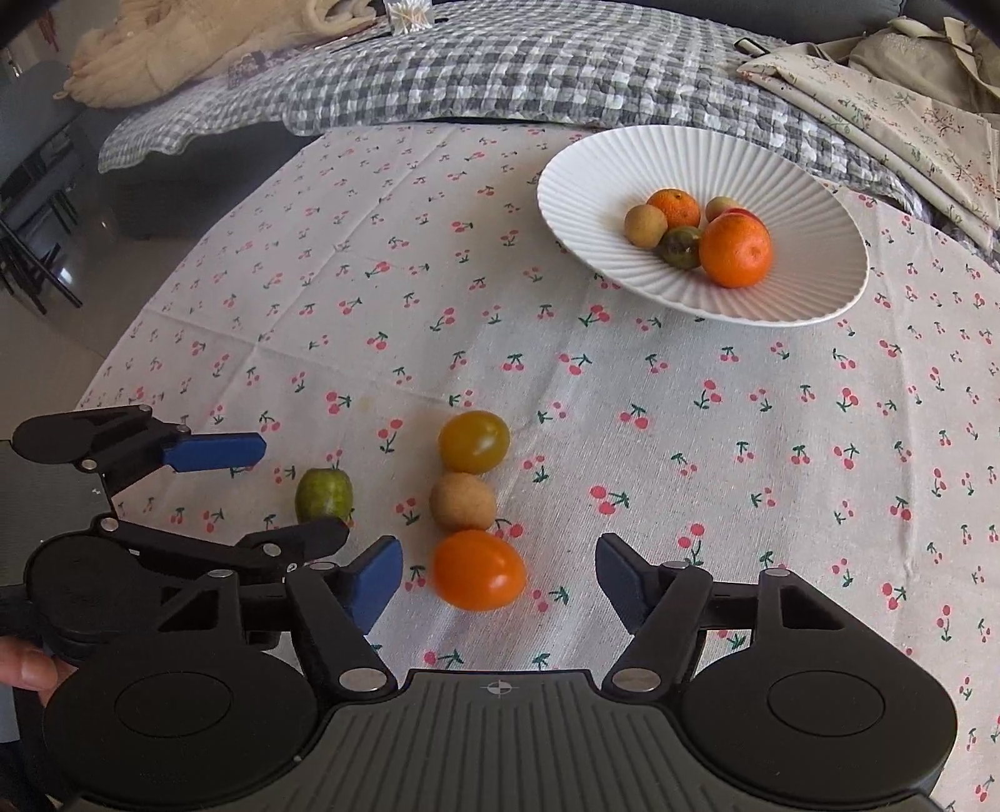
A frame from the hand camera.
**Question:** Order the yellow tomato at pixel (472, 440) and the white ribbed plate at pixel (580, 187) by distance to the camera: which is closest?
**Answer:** the yellow tomato

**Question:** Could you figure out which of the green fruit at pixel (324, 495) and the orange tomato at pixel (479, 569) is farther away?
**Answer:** the green fruit

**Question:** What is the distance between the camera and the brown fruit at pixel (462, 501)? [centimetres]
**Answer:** about 19.0cm

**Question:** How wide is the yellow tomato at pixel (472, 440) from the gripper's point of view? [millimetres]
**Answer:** about 33mm

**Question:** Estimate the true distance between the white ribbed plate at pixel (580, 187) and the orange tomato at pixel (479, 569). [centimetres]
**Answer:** about 24.5cm

